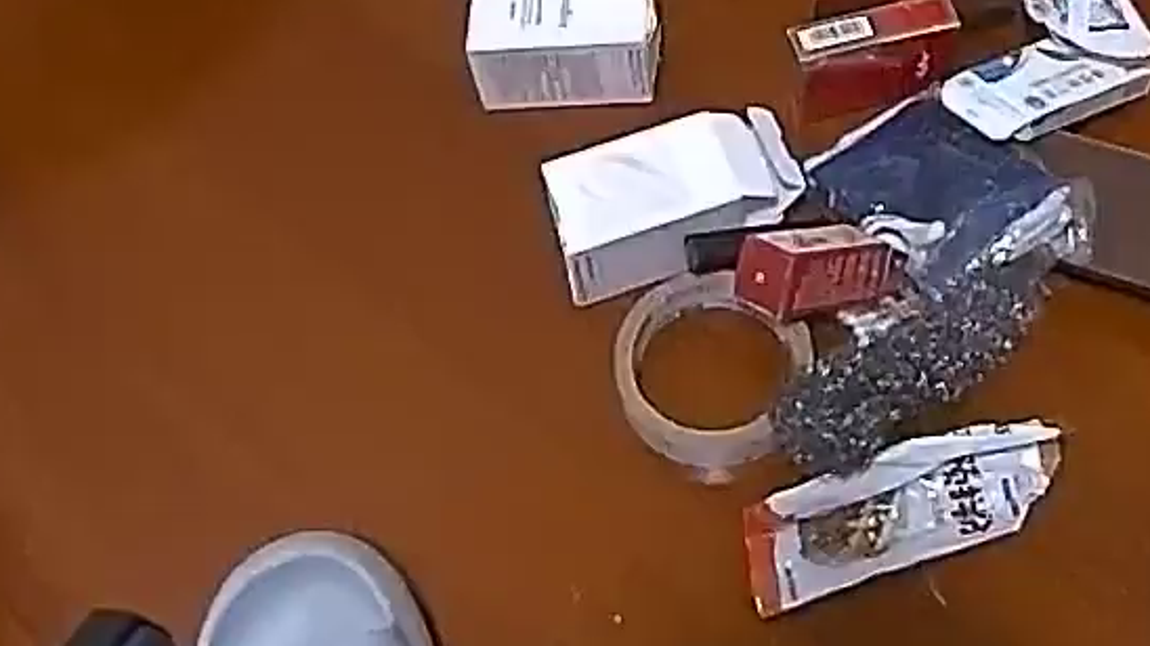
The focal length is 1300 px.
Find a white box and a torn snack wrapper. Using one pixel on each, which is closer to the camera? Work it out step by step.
White box: at (561, 32), depth ≈ 66.5 cm
Torn snack wrapper: at (897, 514), depth ≈ 56.5 cm
Compare the depths: 56.5 < 66.5
Closer to the camera: torn snack wrapper
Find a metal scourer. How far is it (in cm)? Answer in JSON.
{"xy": [907, 355], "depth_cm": 56.9}
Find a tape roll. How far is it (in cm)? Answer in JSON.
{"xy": [697, 378], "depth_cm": 62.0}
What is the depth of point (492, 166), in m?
0.69
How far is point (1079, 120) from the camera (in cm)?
66.0
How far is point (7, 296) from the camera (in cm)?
66.6
